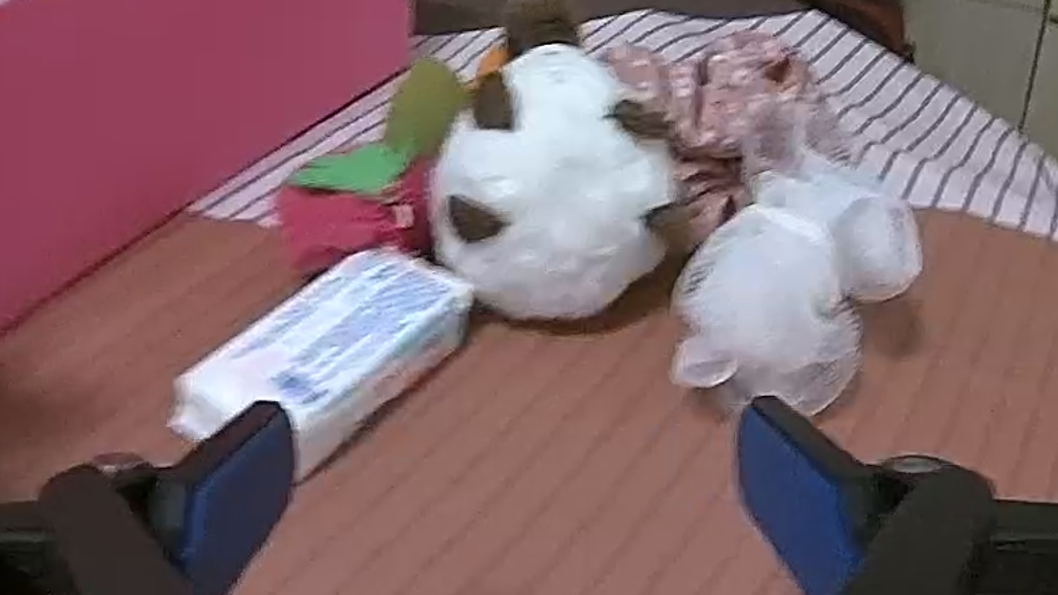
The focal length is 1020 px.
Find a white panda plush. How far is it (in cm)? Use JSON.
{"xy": [554, 191], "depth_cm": 29.4}
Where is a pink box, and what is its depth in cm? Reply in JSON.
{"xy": [49, 45], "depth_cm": 30.5}
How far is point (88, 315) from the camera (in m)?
0.327
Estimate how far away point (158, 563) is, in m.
0.077
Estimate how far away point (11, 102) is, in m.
0.298
